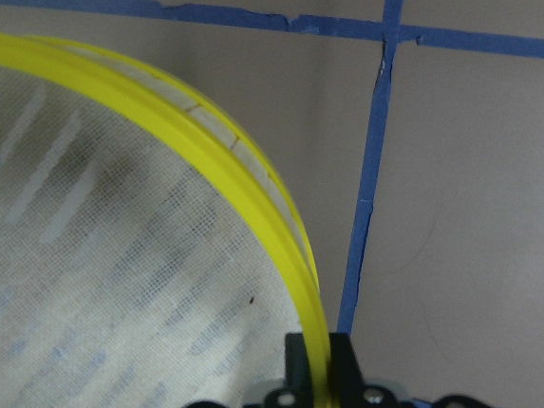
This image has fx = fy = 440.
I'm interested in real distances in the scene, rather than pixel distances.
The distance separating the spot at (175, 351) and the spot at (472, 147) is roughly 193 mm.
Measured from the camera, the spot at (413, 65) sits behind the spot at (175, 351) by 52 mm.
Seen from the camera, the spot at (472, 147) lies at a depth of 249 mm.
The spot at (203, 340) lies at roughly 185 mm from the camera.
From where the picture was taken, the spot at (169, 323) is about 186 mm away.
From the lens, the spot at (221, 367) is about 185 mm away.
